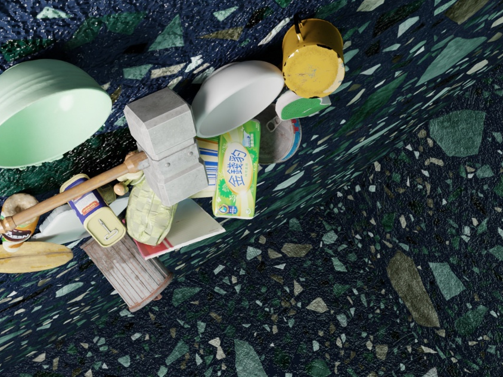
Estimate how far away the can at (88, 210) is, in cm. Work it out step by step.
Edge pixels: (69, 179), (116, 242)
True size: about 14.1 cm
Apparent size = sqrt((116 - 69)^2 + (242 - 179)^2) = 79 px
Focal length: about 550 px
Depth = focal length * true size / apparent size = 550 * 14.1 / 79 = 98.2 cm
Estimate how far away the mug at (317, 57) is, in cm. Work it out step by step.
Edge pixels: (312, 18), (312, 98)
True size: about 12.7 cm
Apparent size = 98 - 18 = 80 px
Depth = focal length * true size / apparent size = 550 * 12.7 / 80 = 87.3 cm
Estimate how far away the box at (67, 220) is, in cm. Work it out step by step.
Edge pixels: (31, 240), (127, 197)
True size: about 22.3 cm
Apparent size = sqrt((127 - 31)^2 + (240 - 197)^2) = 105 px
Depth = focal length * true size / apparent size = 550 * 22.3 / 105 = 116.8 cm
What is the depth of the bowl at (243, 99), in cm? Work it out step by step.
Edge pixels: (192, 117), (282, 72)
True size: about 16.7 cm
Apparent size = sqrt((282 - 192)^2 + (117 - 72)^2) = 101 px
Depth = focal length * true size / apparent size = 550 * 16.7 / 101 = 90.9 cm
